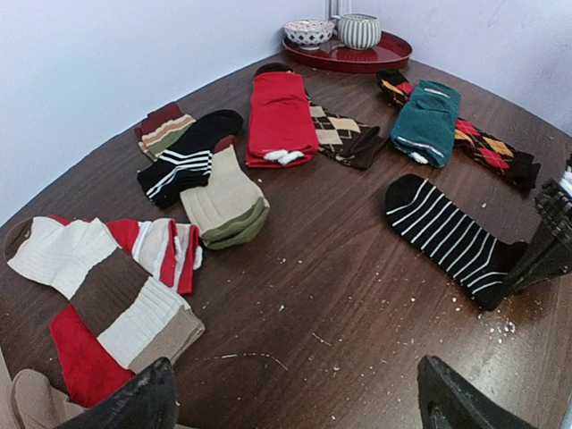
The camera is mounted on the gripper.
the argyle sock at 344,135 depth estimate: 15 in
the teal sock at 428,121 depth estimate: 15 in
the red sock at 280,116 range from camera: 15 in
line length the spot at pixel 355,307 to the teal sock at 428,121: 11 in
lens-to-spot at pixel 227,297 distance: 10 in
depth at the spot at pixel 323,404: 8 in
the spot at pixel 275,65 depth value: 20 in
